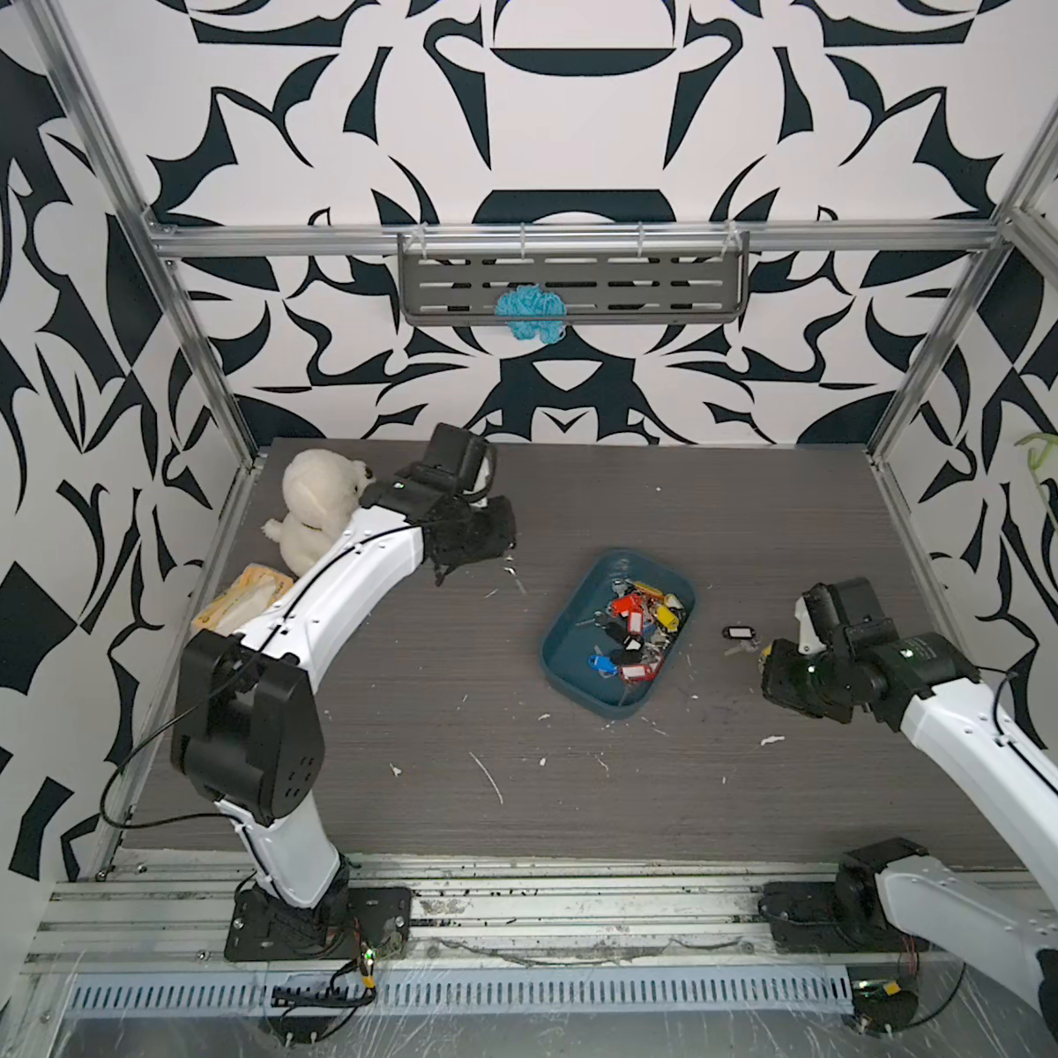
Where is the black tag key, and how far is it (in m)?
(745, 637), 0.985 m
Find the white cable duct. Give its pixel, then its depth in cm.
(236, 993), 71.4 cm
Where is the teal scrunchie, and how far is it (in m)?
(531, 312), 0.923 m
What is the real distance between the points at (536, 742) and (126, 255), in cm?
87.5
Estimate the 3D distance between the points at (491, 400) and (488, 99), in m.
0.479
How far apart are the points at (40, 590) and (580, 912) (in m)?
0.717
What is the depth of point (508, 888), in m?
0.786
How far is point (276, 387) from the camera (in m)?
1.135
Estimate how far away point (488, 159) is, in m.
0.875
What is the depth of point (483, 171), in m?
0.882
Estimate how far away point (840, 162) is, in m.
0.883
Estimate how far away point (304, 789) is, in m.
0.508
